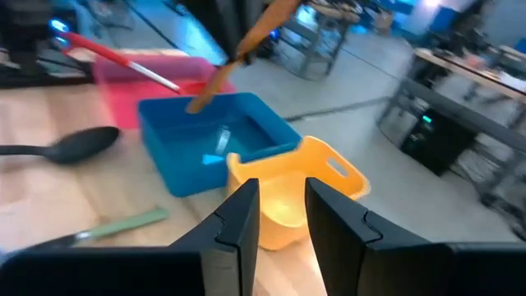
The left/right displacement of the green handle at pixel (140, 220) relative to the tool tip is 7 inches to the left.
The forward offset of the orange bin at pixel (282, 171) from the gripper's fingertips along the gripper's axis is 14 inches.
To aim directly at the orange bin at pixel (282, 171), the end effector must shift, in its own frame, down.
